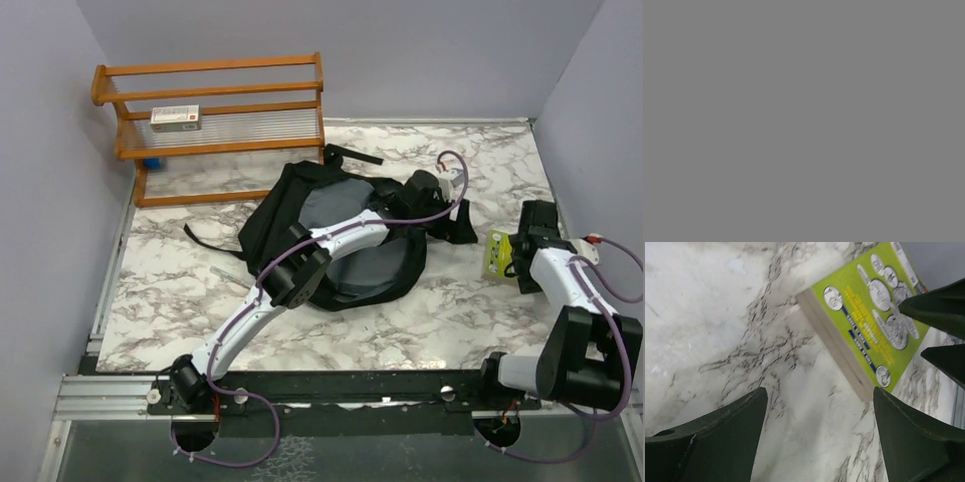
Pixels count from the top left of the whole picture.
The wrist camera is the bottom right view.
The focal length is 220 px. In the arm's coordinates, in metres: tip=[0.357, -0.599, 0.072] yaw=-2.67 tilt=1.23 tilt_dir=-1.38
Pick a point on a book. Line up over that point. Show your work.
Book: at (871, 317)
Spot straight below the gripper: (788, 397)
Offset right in the image ≈ 0.077 m
Offset up in the image ≈ 0.087 m
Image right, in the arm's axes = (cos(yaw), sin(yaw)) = (cos(-2.67), sin(-2.67)) = (-0.891, -0.454)
Image up, in the arm's axes = (-sin(yaw), cos(yaw)) = (0.454, -0.891)
Move = offset right × image right + offset up × image up = 0.077 × (-0.891, -0.454) + 0.087 × (0.454, -0.891) = (-0.029, -0.112) m
Goal = tip + move = (0.357, -0.599) + (-0.029, -0.112) = (0.328, -0.711) m
Length of the move = √((-0.029)² + (-0.112)²) = 0.116 m
Lined up before the move (within 0.02 m)? 0.116 ≥ 0.02, so no
